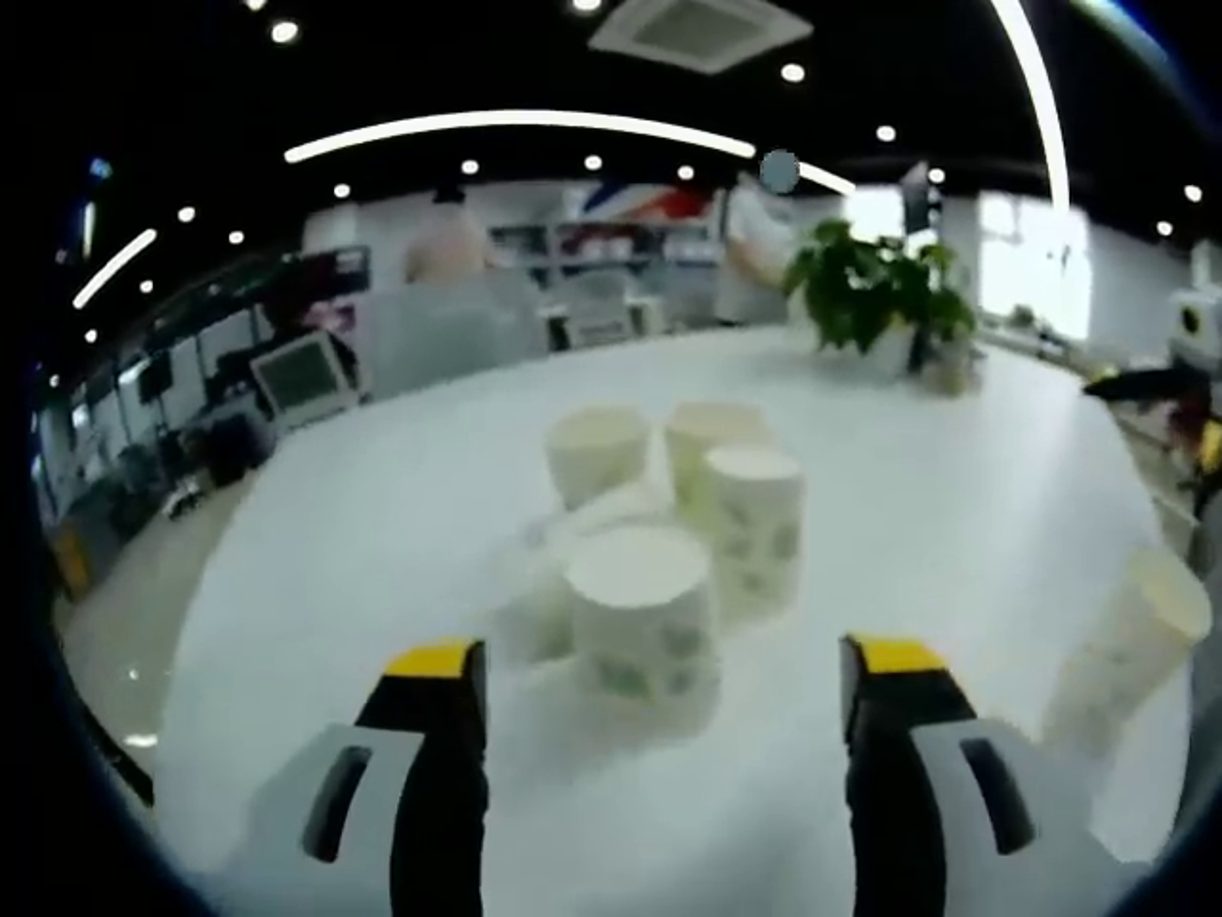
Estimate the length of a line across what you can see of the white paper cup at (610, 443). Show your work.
Actual size ≈ 6.7 cm
Edges: (550, 472), (649, 425)
Size in the image = sqrt((649 - 550)^2 + (472 - 425)^2) = 110 px
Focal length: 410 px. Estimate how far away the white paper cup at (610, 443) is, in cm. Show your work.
Distance = focal length * actual size / size in the image = 410 * 6.7 / 110 = 25.0 cm
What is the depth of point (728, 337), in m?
1.117
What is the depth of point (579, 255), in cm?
471.6
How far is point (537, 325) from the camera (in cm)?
94.3
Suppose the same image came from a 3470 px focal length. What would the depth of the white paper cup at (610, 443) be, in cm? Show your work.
Distance = focal length * actual size / size in the image = 3470 * 6.7 / 110 = 211.4 cm
